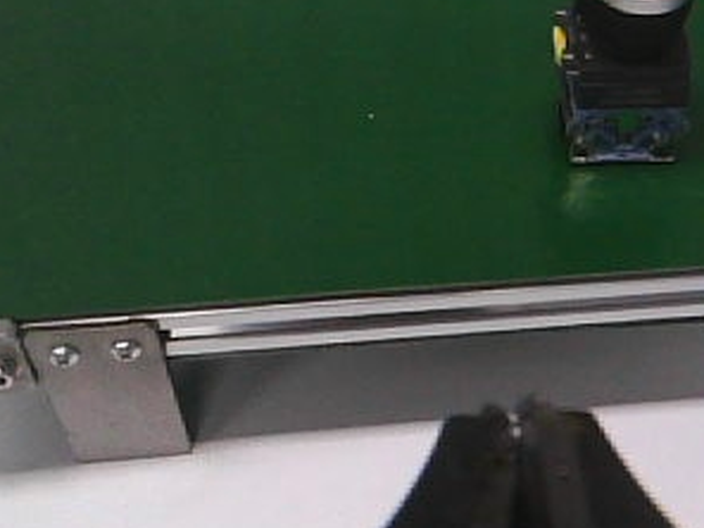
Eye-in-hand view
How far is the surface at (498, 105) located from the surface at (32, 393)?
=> 6.7 inches.
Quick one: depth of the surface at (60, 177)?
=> 13.7 inches.
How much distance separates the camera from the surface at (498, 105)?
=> 14.0 inches.
